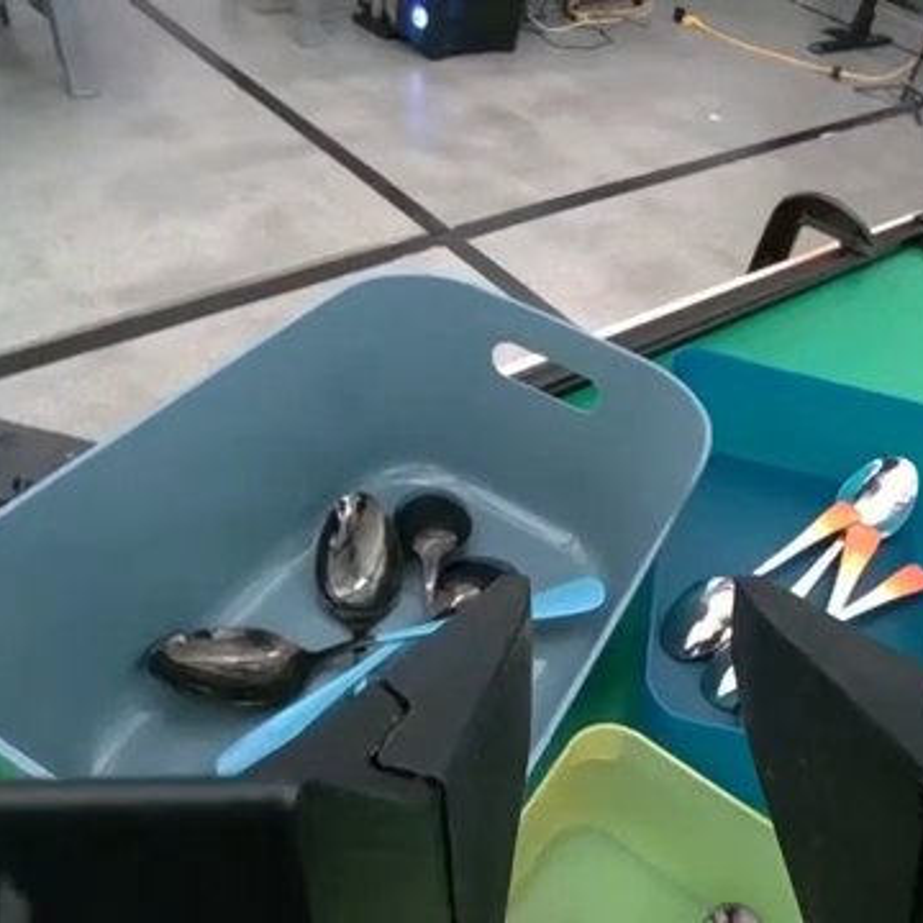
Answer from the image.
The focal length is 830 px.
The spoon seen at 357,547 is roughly 4.0 centimeters across.
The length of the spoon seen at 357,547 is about 6.8 centimeters.
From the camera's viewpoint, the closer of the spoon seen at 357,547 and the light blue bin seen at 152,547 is the light blue bin.
